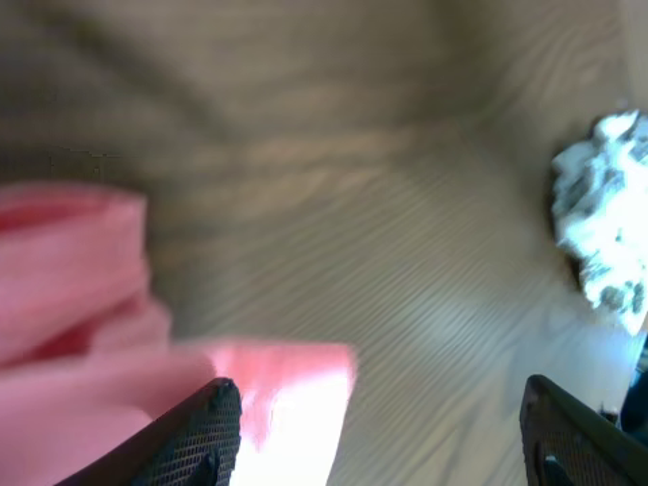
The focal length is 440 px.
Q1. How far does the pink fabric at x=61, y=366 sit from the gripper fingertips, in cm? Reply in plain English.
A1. roughly 8.9 cm

